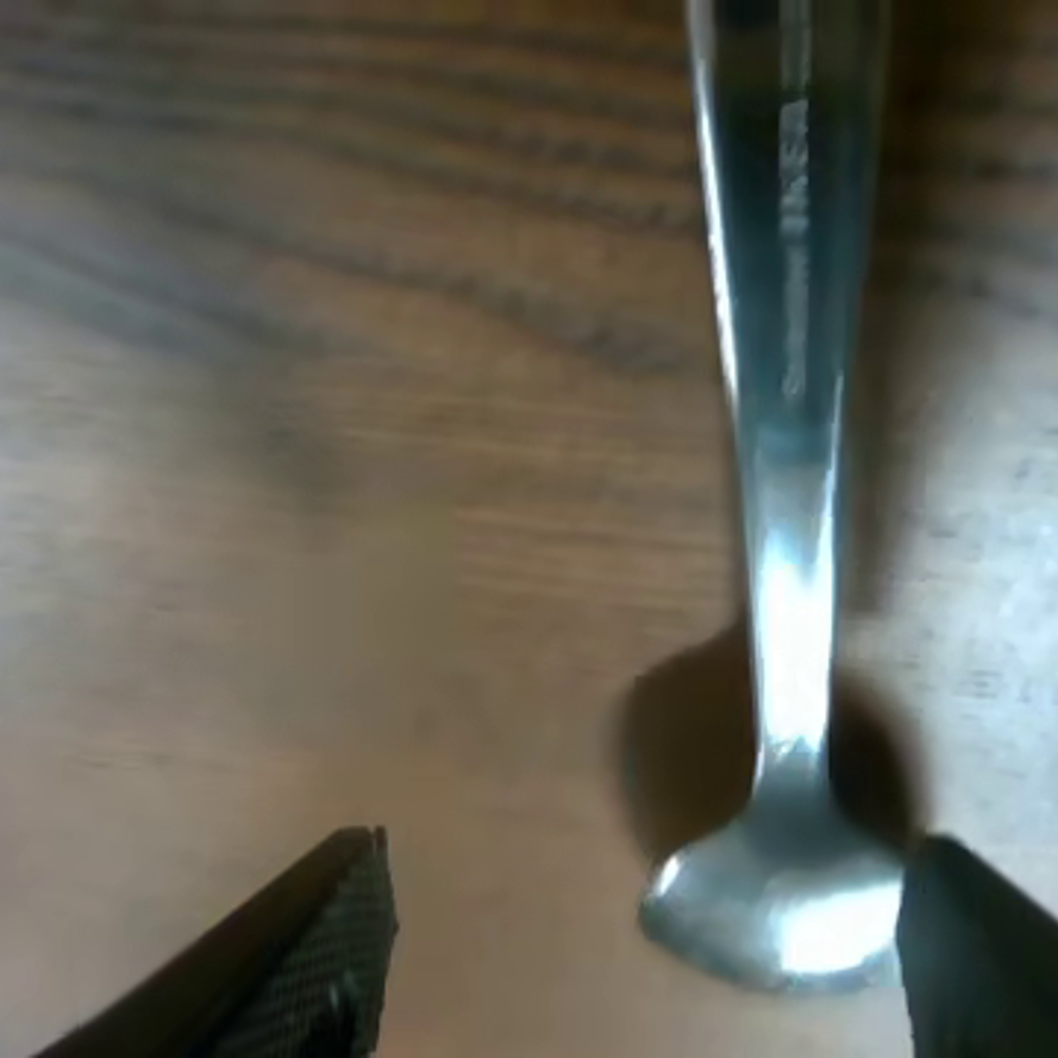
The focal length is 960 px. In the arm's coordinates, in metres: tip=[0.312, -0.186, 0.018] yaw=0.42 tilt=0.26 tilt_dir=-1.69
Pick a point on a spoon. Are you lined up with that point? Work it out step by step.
Spoon: pixel (771, 900)
Spot straight below the gripper: (666, 673)
Gap right in the picture ≈ 0.015 m
Gap up in the picture ≈ -0.024 m
Picture right, in the arm's axes = (cos(yaw), sin(yaw)) = (cos(0.42), sin(0.42)) = (0.913, 0.408)
Picture up, in the arm's axes = (-sin(yaw), cos(yaw)) = (-0.408, 0.913)
Move = gap right · picture right + gap up · picture up = 0.015 · (0.913, 0.408) + (-0.024) · (-0.408, 0.913) = (0.023, -0.016) m
Goal = tip + move = (0.312, -0.186) + (0.023, -0.016) = (0.335, -0.202) m
Length of the move = √(0.023² + (-0.016)²) = 0.028 m
Lined up (within 0.02 m)? 0.028 ≥ 0.02, so no
